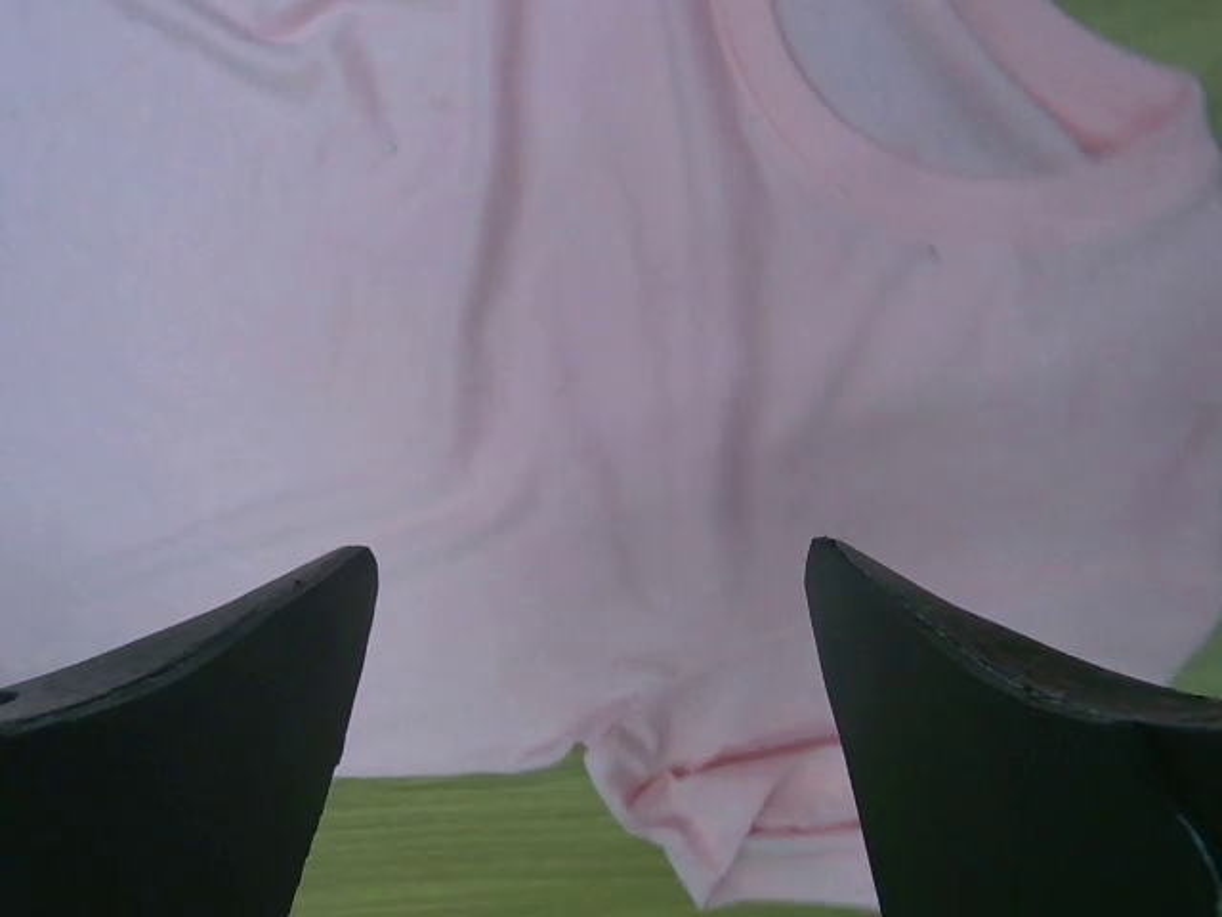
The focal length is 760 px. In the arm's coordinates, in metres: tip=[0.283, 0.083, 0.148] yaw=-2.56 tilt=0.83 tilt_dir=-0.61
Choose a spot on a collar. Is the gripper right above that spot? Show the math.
Collar: pixel (917, 153)
Going straight down, the gripper lands at: (732, 481)
Offset right in the image ≈ 0.056 m
Offset up in the image ≈ 0.101 m
Image right, in the arm's axes = (cos(yaw), sin(yaw)) = (cos(-2.56), sin(-2.56)) = (-0.836, -0.549)
Image up, in the arm's axes = (-sin(yaw), cos(yaw)) = (0.549, -0.836)
Move = offset right × image right + offset up × image up = 0.056 × (-0.836, -0.549) + 0.101 × (0.549, -0.836) = (0.009, -0.115) m
Target = tip + move = (0.283, 0.083) + (0.009, -0.115) = (0.292, -0.032) m
Length of the move = √(0.009² + (-0.115)²) = 0.115 m
Lined up (within 0.02 m)? 0.115 ≥ 0.02, so no
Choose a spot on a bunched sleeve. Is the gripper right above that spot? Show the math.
Bunched sleeve: pixel (745, 803)
Going straight down, the gripper lands at: (732, 481)
Offset right in the image ≈ 0.005 m
Offset up in the image ≈ -0.120 m
Image right, in the arm's axes = (cos(yaw), sin(yaw)) = (cos(-2.56), sin(-2.56)) = (-0.836, -0.549)
Image up, in the arm's axes = (-sin(yaw), cos(yaw)) = (0.549, -0.836)
Move = offset right × image right + offset up × image up = 0.005 × (-0.836, -0.549) + (-0.120) × (0.549, -0.836) = (-0.070, 0.098) m
Target = tip + move = (0.283, 0.083) + (-0.070, 0.098) = (0.213, 0.181) m
Length of the move = √((-0.070)² + 0.098²) = 0.120 m
Lined up (within 0.02 m)? 0.120 ≥ 0.02, so no
